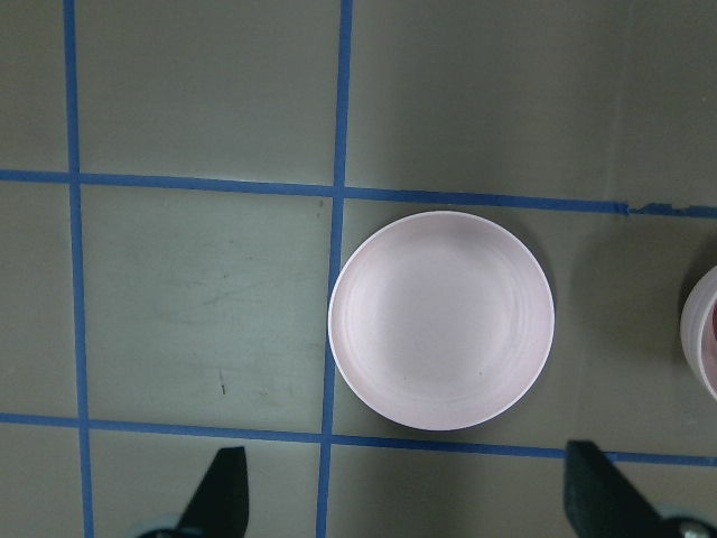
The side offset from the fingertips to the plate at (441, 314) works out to 6.2 cm to the right.
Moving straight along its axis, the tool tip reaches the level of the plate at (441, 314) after 31.9 cm.
